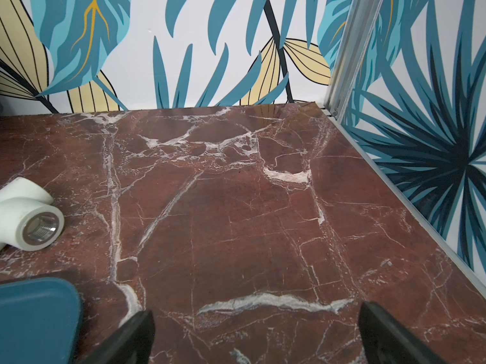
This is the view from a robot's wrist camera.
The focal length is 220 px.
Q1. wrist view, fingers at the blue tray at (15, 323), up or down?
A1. down

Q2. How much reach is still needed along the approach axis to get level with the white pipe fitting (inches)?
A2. 3.2 inches

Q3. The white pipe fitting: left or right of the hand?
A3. left

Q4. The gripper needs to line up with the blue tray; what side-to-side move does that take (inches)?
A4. 6.8 inches to the left

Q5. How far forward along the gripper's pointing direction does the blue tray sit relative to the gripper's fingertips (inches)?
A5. 1.4 inches

